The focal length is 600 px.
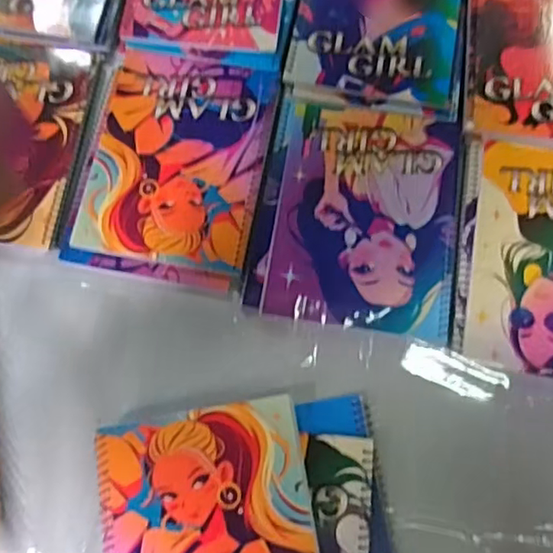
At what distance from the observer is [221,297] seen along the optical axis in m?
0.492

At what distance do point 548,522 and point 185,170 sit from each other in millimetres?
387

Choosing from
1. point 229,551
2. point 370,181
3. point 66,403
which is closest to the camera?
point 229,551

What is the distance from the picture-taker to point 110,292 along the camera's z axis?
492 millimetres

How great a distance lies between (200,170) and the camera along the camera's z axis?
1.702ft

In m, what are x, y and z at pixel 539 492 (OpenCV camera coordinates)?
(0.189, 0.155, 0.449)

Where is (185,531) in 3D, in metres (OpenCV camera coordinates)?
(-0.064, 0.177, 0.421)

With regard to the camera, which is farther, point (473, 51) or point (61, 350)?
point (473, 51)

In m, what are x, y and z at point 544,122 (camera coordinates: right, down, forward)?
(0.230, -0.133, 0.530)

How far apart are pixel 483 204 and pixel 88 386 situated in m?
0.355

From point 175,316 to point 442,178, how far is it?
25.3 cm

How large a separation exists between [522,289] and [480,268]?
36 mm

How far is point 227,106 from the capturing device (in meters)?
0.539

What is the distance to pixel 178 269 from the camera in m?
0.495

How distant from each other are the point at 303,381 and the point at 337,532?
11.0 cm

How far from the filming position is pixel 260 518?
42.2 cm

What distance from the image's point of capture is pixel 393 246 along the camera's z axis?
1.638 ft

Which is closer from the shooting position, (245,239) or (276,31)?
(245,239)

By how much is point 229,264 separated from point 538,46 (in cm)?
34.1

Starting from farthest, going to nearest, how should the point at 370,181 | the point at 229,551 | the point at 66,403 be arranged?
the point at 370,181 > the point at 66,403 > the point at 229,551

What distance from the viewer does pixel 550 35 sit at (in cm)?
55.2

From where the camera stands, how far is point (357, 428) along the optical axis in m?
0.456

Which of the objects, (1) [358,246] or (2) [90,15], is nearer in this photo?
(1) [358,246]
